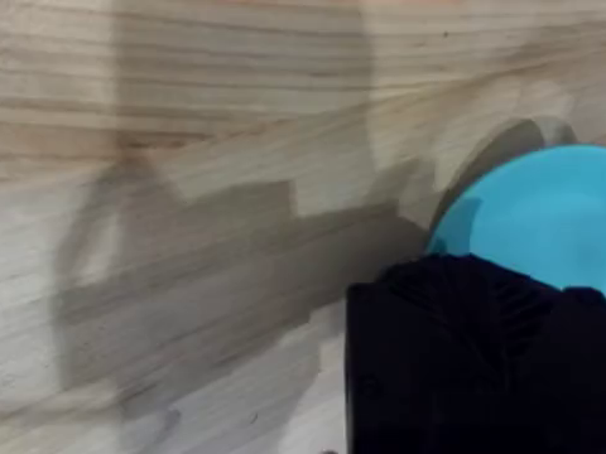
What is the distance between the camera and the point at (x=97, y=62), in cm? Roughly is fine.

Looks like 11 centimetres.

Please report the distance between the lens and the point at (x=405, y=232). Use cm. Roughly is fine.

It's 19 centimetres away.

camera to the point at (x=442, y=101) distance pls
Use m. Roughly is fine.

The point at (x=442, y=101) sits about 0.17 metres away.

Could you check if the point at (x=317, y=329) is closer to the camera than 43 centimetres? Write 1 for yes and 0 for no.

1

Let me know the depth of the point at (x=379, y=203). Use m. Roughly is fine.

Roughly 0.18 metres from the viewpoint.

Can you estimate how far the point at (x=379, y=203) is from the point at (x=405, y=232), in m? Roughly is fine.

That's roughly 0.02 metres.

